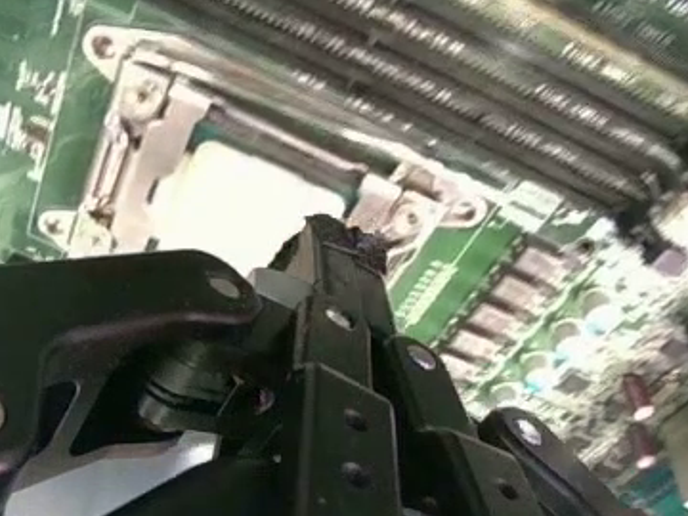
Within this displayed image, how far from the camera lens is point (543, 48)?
0.17m

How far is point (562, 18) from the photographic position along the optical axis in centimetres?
16.1

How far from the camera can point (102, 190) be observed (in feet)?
0.62

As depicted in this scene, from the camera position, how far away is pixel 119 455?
102 millimetres

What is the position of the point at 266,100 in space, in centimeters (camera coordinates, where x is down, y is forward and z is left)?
(-3.6, 17.5, 1.8)

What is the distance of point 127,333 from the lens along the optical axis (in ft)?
0.29

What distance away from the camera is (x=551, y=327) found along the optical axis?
8.29 inches

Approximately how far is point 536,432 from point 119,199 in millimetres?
119

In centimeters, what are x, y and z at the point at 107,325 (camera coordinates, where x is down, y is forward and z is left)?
(0.8, 8.8, 2.8)

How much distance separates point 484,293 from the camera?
0.666 feet

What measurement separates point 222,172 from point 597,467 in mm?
153

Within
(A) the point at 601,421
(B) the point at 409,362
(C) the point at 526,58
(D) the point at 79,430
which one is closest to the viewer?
(D) the point at 79,430

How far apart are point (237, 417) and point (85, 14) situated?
0.350 feet

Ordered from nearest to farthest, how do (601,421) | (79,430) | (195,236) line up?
(79,430)
(195,236)
(601,421)

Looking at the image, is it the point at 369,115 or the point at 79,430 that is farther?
the point at 369,115

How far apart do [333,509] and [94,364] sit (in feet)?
0.11

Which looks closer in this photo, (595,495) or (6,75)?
(595,495)

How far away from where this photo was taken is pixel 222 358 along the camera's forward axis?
0.10 metres

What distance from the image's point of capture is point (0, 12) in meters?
0.17

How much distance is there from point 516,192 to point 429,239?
2.5 centimetres

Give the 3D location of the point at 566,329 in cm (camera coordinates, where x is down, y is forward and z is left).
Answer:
(1.9, 20.7, -5.9)

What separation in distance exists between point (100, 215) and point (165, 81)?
43 mm

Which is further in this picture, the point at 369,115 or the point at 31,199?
the point at 31,199
